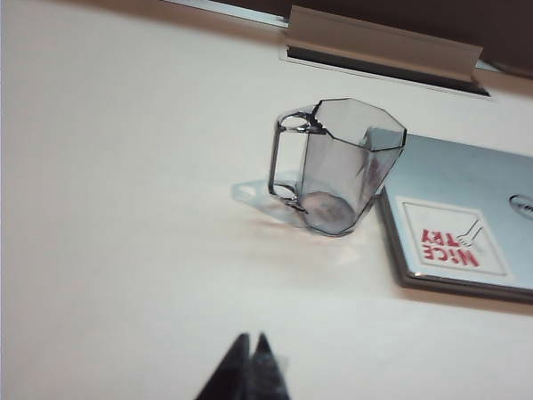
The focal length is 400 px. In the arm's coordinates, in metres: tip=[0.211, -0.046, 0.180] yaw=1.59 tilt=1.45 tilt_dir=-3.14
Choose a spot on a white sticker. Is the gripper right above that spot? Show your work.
White sticker: at (453, 242)
Going straight down, the gripper lands: below the picture
Gap right in the picture ≈ 0.182 m
Gap up in the picture ≈ 0.216 m
Picture right, in the arm's axes = (cos(yaw), sin(yaw)) = (cos(1.59), sin(1.59)) = (-0.019, 1.000)
Picture up, in the arm's axes = (-sin(yaw), cos(yaw)) = (-1.000, -0.019)
Move = gap right × picture right + gap up × picture up = 0.182 × (-0.019, 1.000) + 0.216 × (-1.000, -0.019) = (-0.219, 0.178) m
New position = tip + move = (0.211, -0.046) + (-0.219, 0.178) = (-0.008, 0.132) m
Distance to move = √((-0.219)² + 0.178²) = 0.282 m
Lined up (within 0.02 m)? 0.282 ≥ 0.02, so no
